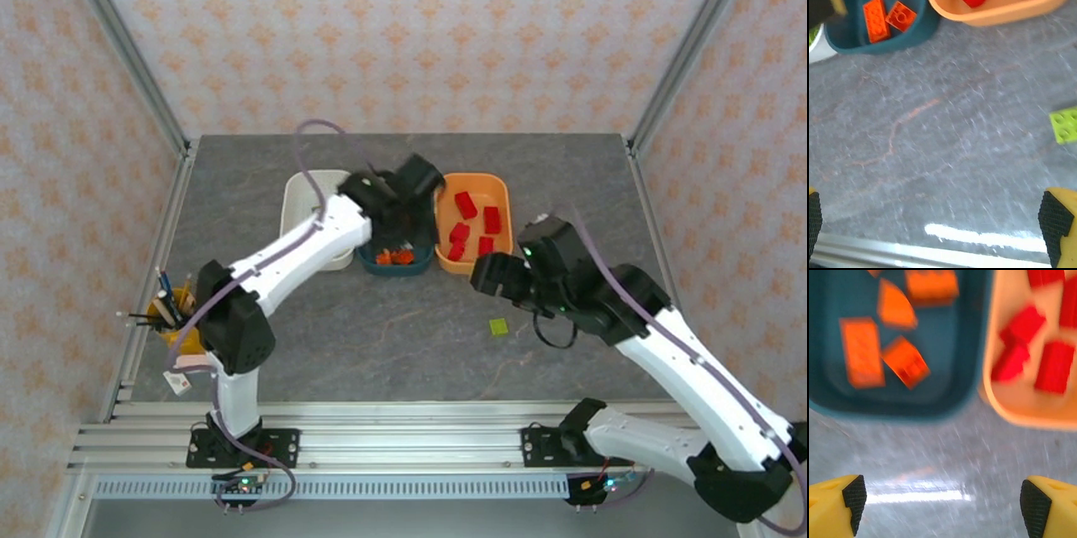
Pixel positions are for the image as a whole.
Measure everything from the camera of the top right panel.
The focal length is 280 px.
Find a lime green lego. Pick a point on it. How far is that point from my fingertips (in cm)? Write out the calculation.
Where the fingertips would meet: pixel (929, 199), depth ≈ 9.3 cm
Lime green lego: pixel (1070, 124), depth ≈ 27.9 cm
Forward = object depth − fingertip depth = 27.9 − 9.3 = 18.6 cm
Right of the fingertips ≈ 14.2 cm
Down from the fingertips ≈ -0.5 cm
Distance = √(forward² + right² + down²) = √(18.6² + 14.2² + (-0.5)²) = 23.4 cm
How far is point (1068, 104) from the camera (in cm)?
29.8
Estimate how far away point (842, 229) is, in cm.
43.2
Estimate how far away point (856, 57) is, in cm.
44.7
